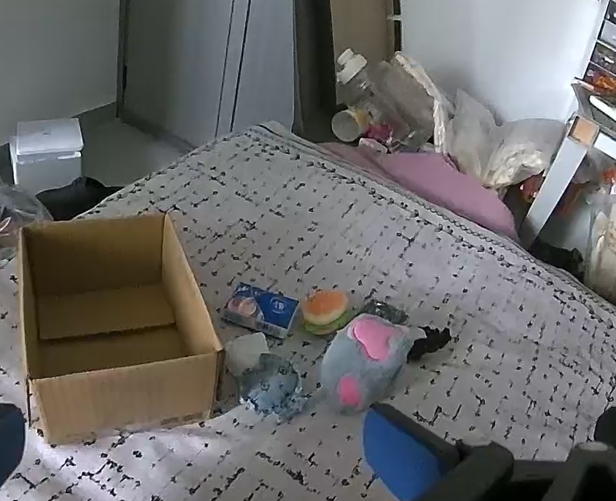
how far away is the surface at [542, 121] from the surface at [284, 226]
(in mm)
roughly 675 mm
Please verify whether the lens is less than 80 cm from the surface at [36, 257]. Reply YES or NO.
YES
